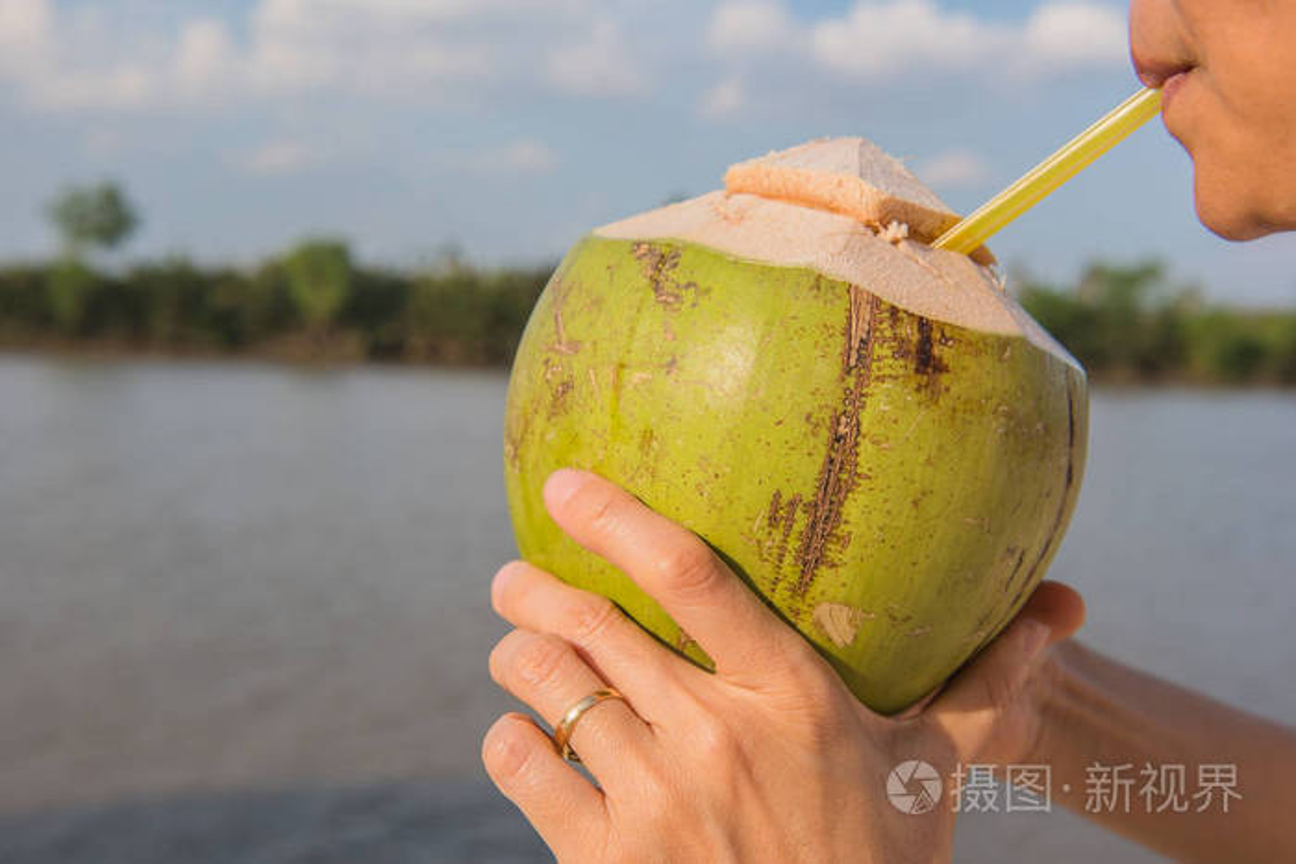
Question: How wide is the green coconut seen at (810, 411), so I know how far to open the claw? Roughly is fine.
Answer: around 6 inches

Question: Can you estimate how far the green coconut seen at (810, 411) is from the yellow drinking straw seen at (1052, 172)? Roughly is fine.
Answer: around 4 inches

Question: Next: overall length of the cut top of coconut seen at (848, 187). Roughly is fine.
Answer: around 3 inches

